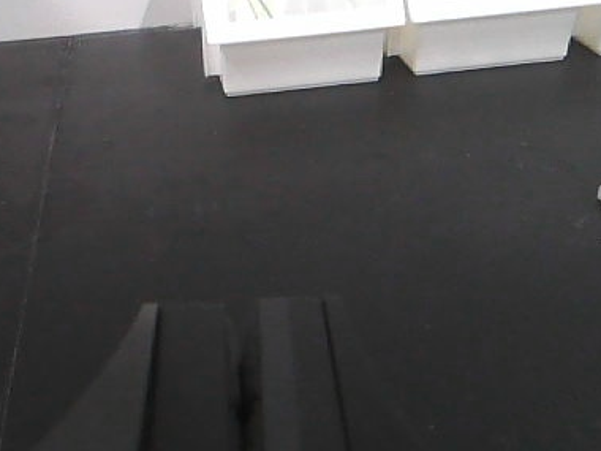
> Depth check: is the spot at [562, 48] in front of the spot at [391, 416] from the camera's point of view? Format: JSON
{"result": false}
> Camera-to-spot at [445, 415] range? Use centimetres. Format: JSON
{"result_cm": 33}
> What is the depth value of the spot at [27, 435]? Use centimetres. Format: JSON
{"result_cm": 33}
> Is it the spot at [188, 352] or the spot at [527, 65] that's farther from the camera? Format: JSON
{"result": "spot at [527, 65]"}
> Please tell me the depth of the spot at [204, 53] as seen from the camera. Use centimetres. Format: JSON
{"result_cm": 65}
